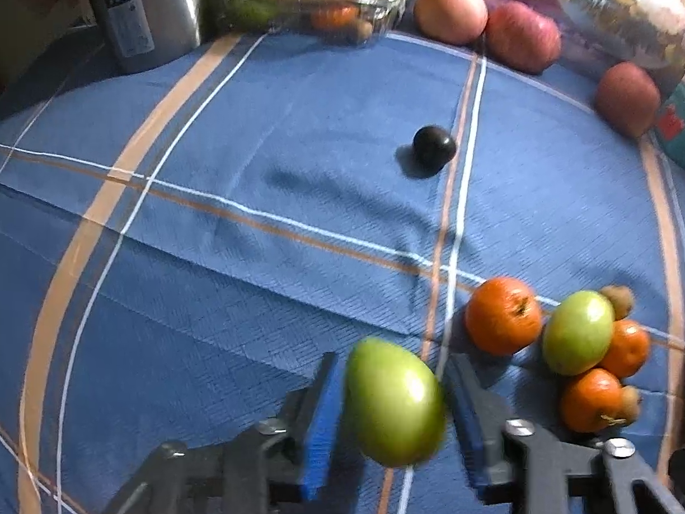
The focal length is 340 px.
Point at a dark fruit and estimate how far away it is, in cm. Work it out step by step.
Location: (432, 143)
Edges: (419, 129), (445, 164)
Size in the image = √((445 − 419)² + (164 − 129)²) = 44 px
Physical size ≈ 2.8 cm
Distance = focal length × physical size ÷ size in the image = 340 × 2.8 ÷ 44 = 21.6 cm
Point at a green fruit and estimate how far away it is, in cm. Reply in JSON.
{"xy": [395, 406], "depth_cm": 9.8}
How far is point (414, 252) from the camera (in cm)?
19.1
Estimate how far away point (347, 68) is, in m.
0.244
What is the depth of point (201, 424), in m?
0.138
